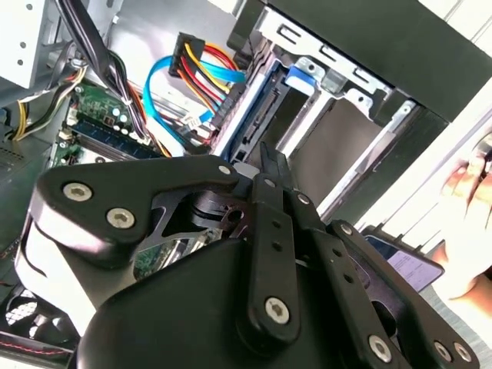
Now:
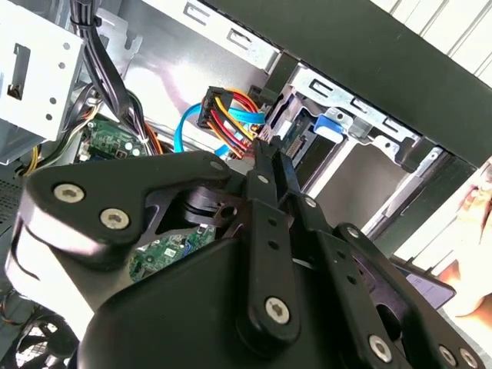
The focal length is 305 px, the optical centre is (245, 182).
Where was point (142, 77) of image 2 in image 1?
[129, 42]
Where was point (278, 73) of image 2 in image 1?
[246, 17]
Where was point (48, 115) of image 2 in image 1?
[19, 61]
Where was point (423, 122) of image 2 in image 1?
[393, 72]
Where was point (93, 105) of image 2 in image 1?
[78, 67]
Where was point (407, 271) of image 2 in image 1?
[396, 248]
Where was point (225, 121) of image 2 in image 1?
[197, 72]
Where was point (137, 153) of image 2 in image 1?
[124, 119]
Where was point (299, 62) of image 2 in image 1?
[266, 6]
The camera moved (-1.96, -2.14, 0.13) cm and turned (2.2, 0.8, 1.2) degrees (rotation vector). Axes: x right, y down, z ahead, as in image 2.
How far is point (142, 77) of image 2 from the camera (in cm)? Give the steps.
Same point in image 1: (129, 42)
Lens distortion: small
Corrected for the turn = (129, 42) rotated by (-2.2, -0.8, -1.2) degrees = (123, 58)
Parallax in x = 123 - 142 = -19 px
Pixels from centre = 123 - 245 = -122 px
Depth = (focal length · move right - pixels from centre · move ahead) / parallax = (305 · (-1.96) - (-122) · 0.13) / (-19) = (-597.8 - (-15.86)) / (-19) = -581.94 / (-19) = 30.6 cm
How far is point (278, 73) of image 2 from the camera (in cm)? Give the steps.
Same point in image 1: (246, 17)
Lens distortion: small
Corrected for the turn = (246, 17) rotated by (-2.2, -0.8, -1.2) degrees = (238, 32)
Parallax in y = 32 - 73 = -41 px
Pixels from centre = 32 - 182 = -150 px
Depth = (focal length · move down - pixels from centre · move ahead) / parallax = (305 · (-2.14) - (-150) · 0.13) / (-41) = (-652.7 - (-19.5)) / (-41) = -633.2 / (-41) = 15.4 cm
